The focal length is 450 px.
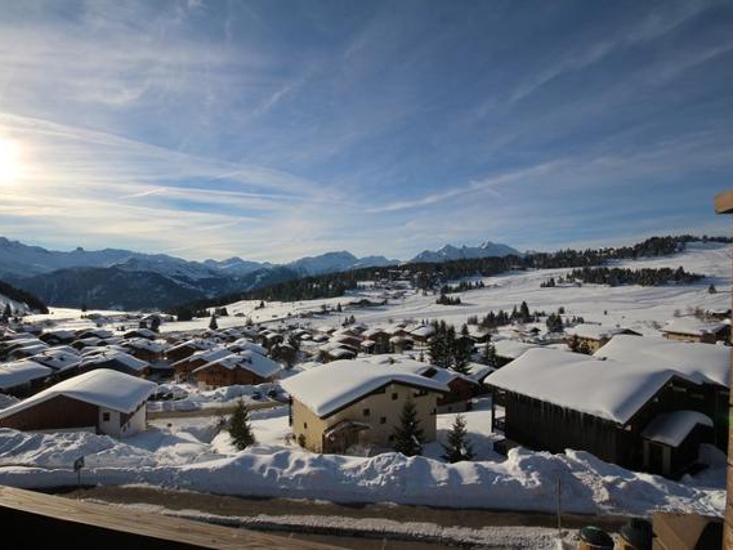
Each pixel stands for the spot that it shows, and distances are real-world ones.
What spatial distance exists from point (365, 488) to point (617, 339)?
98.5ft

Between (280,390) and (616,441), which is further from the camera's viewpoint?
(280,390)

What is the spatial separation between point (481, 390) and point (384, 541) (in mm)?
35889

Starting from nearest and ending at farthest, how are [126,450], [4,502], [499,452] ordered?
[4,502], [126,450], [499,452]

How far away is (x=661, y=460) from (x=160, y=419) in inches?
1278

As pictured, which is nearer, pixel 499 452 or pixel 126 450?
pixel 126 450

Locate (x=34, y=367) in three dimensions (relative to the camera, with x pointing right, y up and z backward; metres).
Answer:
(-34.82, -9.76, -46.07)

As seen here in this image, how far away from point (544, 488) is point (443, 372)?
27075mm

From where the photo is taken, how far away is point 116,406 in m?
25.5

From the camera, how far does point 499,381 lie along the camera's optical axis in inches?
966

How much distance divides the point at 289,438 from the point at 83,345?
6509 cm

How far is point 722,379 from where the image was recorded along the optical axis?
2295 cm

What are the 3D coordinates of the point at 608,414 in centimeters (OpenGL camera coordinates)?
(999, -577, -1883)

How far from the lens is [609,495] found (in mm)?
11370

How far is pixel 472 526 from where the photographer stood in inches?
400

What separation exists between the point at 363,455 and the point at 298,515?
32.7 ft

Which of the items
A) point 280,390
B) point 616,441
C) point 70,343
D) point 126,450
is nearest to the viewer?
point 126,450

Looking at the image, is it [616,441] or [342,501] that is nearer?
[342,501]

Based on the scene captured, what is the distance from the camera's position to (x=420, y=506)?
425 inches

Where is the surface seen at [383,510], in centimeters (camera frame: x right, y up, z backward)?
(39, -556, -1058)

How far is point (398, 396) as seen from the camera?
80.9 feet

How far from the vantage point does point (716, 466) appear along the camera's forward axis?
20.5 meters

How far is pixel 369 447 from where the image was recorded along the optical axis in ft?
71.8
